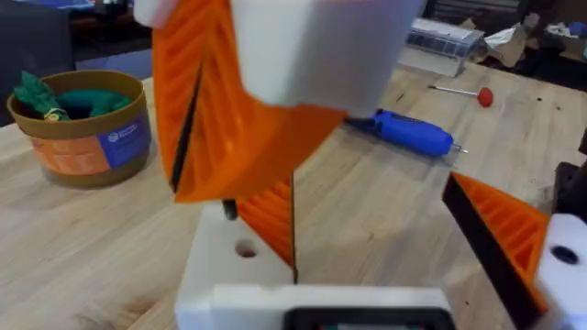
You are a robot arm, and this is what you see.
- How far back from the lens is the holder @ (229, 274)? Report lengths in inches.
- 3.9 inches
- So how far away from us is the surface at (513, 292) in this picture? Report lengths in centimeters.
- 13.3 centimeters
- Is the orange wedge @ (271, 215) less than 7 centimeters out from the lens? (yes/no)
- no
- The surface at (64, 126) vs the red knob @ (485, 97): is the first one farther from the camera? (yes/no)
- no
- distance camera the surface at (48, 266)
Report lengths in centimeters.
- 31.8 centimeters
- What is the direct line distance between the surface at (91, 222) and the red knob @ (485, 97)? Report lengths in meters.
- 0.696 meters
